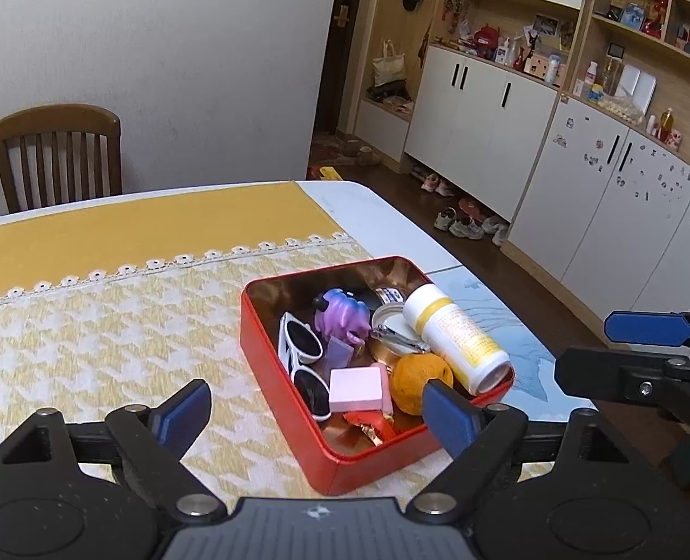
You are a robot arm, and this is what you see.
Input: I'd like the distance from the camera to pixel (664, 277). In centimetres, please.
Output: Looks like 138.5 centimetres.
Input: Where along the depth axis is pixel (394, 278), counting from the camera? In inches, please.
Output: Roughly 17.1 inches.
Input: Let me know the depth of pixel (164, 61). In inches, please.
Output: Maybe 38.2 inches.
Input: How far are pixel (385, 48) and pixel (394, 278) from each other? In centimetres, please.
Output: I get 298.0 centimetres.
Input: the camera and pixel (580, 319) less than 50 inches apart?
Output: nope
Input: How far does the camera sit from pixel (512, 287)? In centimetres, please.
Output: Around 192.9 centimetres.
